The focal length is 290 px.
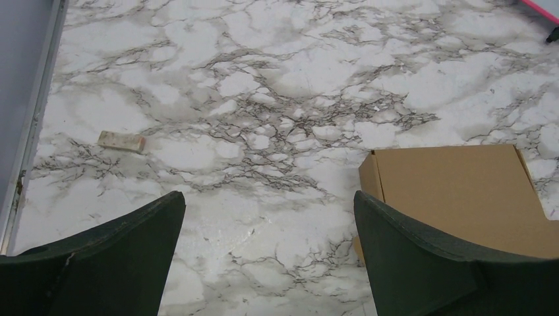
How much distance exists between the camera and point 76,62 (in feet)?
1.361

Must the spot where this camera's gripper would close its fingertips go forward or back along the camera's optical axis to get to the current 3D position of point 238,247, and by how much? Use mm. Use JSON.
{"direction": "forward", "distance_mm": 184}

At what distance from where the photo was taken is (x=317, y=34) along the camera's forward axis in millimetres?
450

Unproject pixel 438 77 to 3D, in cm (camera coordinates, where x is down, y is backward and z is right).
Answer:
(-12.8, -43.0, 23.7)

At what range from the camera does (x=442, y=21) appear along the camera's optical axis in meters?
0.471

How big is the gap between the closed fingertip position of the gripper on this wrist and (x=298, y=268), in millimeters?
208

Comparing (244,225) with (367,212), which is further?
(244,225)

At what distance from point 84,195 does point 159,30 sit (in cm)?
26.9

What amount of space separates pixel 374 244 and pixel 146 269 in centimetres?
9.0

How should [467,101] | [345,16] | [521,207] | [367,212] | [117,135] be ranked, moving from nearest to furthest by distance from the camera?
[367,212]
[521,207]
[117,135]
[467,101]
[345,16]

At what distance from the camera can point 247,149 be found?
0.377 m

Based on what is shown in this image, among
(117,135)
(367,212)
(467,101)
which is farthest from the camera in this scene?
(467,101)

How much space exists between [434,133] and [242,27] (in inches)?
12.98

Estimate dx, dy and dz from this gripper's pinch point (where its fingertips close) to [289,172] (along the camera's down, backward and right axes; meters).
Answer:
(-0.004, -0.218, 0.017)

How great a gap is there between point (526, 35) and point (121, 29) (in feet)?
2.142

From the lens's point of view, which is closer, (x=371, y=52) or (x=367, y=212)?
(x=367, y=212)

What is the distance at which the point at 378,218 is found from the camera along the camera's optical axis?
0.113m

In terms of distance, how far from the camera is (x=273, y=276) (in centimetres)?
32.3

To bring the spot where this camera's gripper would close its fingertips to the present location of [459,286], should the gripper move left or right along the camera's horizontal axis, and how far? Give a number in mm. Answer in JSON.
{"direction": "right", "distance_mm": 47}

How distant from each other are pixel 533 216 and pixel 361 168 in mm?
186

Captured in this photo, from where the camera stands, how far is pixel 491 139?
0.395 metres

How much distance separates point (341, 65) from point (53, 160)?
414mm

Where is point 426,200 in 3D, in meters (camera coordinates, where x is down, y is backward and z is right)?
(0.042, -0.305, 0.155)

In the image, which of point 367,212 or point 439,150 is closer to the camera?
point 367,212

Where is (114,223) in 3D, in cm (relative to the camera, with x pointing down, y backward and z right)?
(2.2, -9.9, -5.8)

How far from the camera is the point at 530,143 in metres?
0.395

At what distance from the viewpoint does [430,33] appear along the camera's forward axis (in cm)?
46.0
